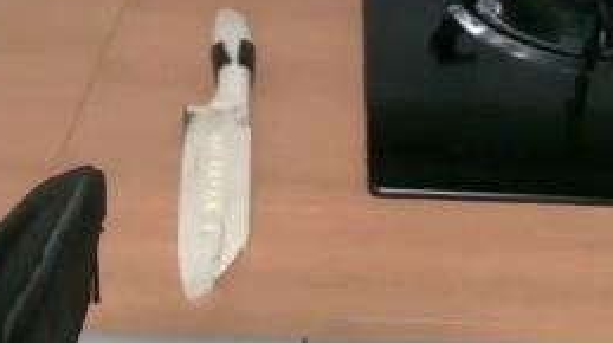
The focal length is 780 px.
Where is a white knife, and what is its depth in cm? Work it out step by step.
Position in the image: (218, 126)
Endpoints: (184, 153), (250, 156)
Span in the image = √((250 - 184)² + (156 - 153)²) = 66 px
True span ≈ 4.2 cm
Distance = focal length × true span / span in the image = 780 × 4.2 / 66 = 49.6 cm
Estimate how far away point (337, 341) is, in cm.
45.1
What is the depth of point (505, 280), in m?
0.465
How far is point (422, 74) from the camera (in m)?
0.587
